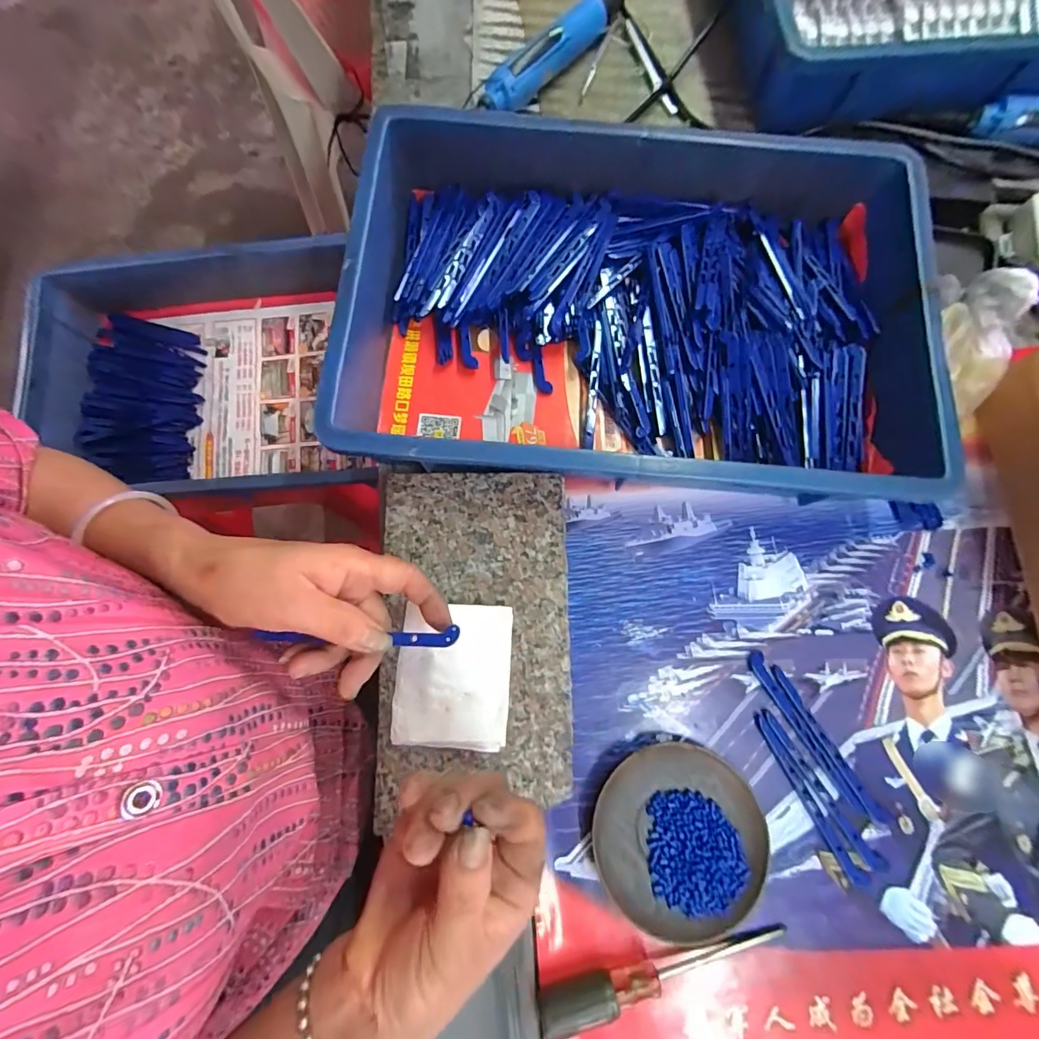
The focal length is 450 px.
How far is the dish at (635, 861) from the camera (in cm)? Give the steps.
Opposite edges: (679, 741), (679, 946)
Physical size across the view ≈ 14.0 cm
Apparent size = 946 - 741 = 205 px
Distance from the camera = focal length × physical size / apparent size = 450 × 14.0 / 205 = 30.7 cm
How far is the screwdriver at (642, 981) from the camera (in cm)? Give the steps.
Opposite edges: (539, 1027), (782, 924)
Physical size across the view ≈ 16.7 cm
Apparent size = √((782 - 539)² + (1027 - 924)²) = 264 px
Distance from the camera = focal length × physical size / apparent size = 450 × 16.7 / 264 = 28.5 cm
